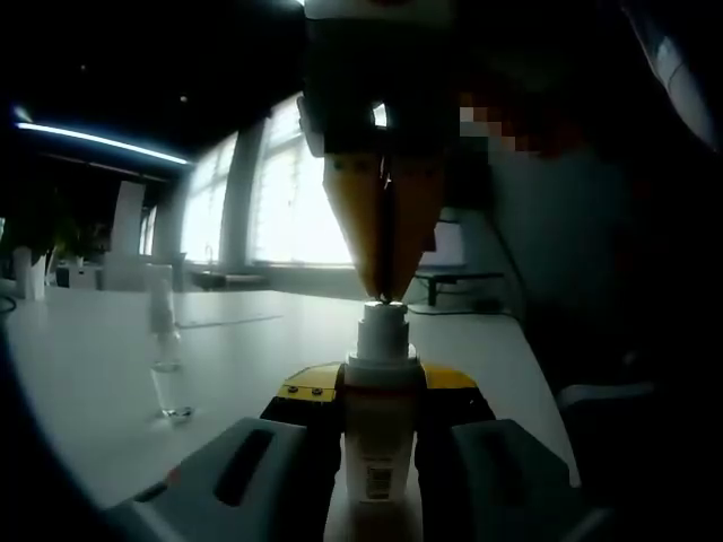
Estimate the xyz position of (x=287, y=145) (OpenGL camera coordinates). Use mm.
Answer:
(-802, 1171, -2008)

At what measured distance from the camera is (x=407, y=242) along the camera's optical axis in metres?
0.086

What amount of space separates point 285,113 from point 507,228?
2438 mm

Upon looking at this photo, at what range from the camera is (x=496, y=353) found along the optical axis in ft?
0.925

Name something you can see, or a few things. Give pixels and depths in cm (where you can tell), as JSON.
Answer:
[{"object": "pump bottle", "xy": [380, 419], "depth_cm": 7.7}, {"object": "clear cover", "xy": [166, 350]}]

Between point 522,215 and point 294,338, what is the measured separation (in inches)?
39.03

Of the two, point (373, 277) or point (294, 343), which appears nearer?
point (373, 277)

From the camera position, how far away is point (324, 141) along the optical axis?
0.283 feet

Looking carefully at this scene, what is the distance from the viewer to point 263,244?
2.052 m

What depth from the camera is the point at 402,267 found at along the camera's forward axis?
0.086 metres

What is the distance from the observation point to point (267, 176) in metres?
2.107

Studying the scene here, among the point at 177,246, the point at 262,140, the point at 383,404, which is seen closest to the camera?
the point at 383,404

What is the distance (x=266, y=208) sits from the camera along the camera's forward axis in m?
2.077

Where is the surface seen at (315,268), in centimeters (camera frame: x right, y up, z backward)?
(-40.3, -2.5, -174.8)

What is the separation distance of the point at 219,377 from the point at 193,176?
433.3 cm

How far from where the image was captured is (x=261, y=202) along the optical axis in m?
2.115

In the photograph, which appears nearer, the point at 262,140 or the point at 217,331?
the point at 217,331

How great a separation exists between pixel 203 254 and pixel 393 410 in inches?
131.22
